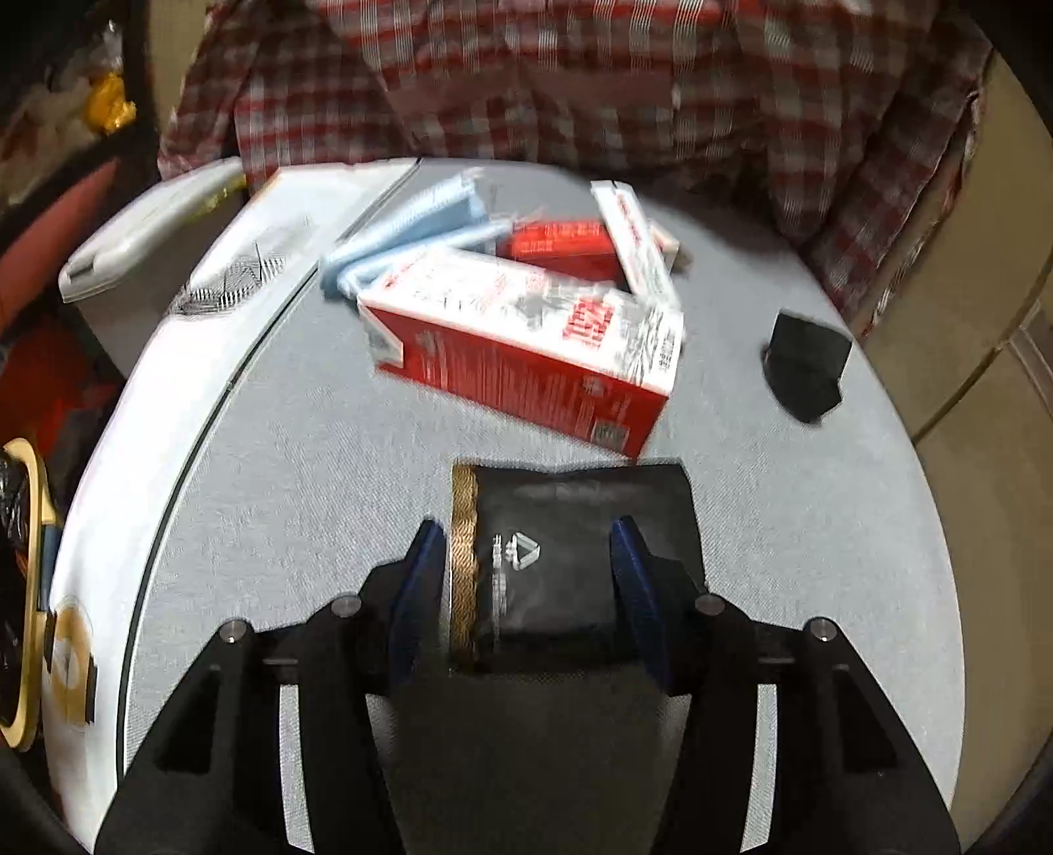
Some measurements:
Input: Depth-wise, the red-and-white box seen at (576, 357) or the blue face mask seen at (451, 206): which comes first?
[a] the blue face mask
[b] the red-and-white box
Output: b
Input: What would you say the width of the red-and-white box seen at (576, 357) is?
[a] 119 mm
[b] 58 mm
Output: b
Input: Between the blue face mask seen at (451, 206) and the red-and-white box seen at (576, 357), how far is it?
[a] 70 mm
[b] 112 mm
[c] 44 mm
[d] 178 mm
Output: b
